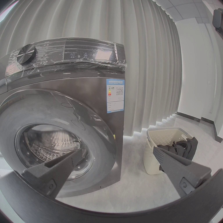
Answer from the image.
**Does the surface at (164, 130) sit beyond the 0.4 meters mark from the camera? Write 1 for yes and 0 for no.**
1

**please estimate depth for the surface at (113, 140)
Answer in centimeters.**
24.2 centimeters.

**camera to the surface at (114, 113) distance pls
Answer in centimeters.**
26.3 centimeters.

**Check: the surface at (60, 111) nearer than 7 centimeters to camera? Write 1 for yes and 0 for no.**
0

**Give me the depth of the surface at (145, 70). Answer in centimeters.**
81.0 centimeters.

